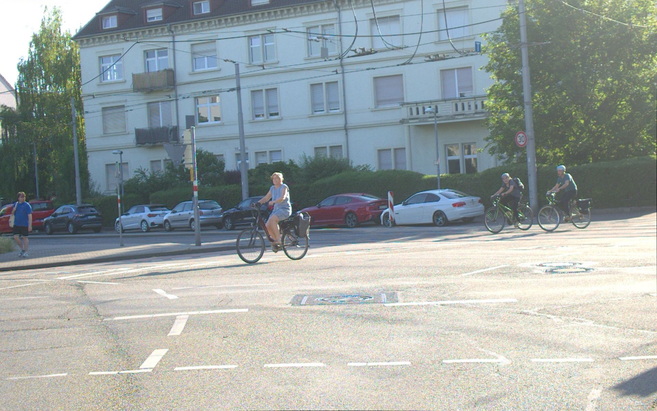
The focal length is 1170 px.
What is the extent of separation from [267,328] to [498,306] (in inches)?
114

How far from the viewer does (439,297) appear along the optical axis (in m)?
14.2

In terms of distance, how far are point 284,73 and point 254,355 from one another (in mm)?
64680

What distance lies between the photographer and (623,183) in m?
43.3

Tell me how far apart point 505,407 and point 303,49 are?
6659 cm

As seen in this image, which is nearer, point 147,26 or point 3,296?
point 3,296

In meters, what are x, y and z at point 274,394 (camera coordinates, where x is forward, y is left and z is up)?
(8.35, 0.37, -1.37)

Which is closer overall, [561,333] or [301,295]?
[561,333]

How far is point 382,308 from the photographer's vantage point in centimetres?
1318

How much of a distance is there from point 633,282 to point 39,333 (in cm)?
757

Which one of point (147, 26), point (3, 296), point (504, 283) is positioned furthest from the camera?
point (147, 26)

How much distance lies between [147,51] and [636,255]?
63.6 m

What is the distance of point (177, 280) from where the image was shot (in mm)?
18062

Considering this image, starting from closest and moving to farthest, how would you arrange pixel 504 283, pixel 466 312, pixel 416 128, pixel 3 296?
pixel 466 312 → pixel 504 283 → pixel 3 296 → pixel 416 128

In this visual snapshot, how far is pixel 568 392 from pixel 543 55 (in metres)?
41.3

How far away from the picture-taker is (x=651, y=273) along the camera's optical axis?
16.3 m

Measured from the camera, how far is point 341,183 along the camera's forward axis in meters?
54.3

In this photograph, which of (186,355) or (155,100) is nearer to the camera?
(186,355)

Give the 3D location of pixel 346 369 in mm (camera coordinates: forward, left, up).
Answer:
(9166, -158, -1302)

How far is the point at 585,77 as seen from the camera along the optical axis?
152 feet

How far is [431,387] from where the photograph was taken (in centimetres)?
851

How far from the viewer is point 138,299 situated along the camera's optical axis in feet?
49.8

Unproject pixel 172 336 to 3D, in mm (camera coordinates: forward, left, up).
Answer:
(11528, 1507, -1319)
